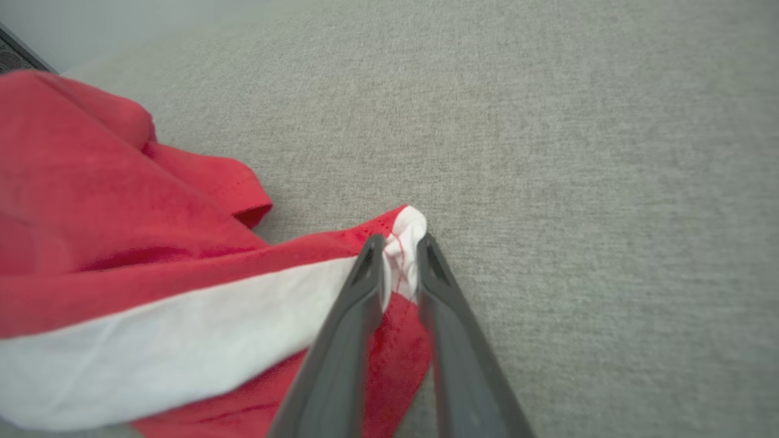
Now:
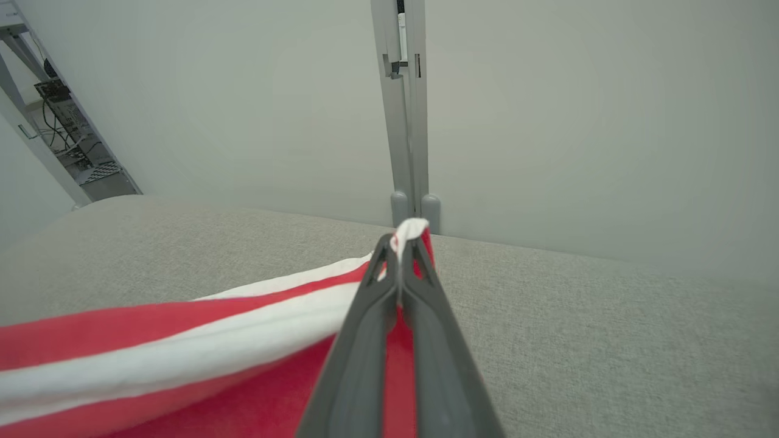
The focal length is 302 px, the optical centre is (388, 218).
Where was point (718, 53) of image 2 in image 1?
out of view
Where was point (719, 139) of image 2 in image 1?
out of view
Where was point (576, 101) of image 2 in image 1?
out of view
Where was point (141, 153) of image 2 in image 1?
[81, 55]
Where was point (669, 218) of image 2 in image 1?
out of view
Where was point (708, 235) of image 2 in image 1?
out of view
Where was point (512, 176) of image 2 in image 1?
out of view
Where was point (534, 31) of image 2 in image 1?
out of view
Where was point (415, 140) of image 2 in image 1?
out of view
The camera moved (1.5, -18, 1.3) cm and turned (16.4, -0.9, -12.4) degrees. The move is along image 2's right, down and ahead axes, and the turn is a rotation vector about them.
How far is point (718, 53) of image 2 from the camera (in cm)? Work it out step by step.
In image 1: out of view, so can't triangulate
Estimated depth ≈ 34.1 cm
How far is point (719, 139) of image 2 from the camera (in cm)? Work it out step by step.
In image 1: out of view, so can't triangulate
Estimated depth ≈ 39.2 cm
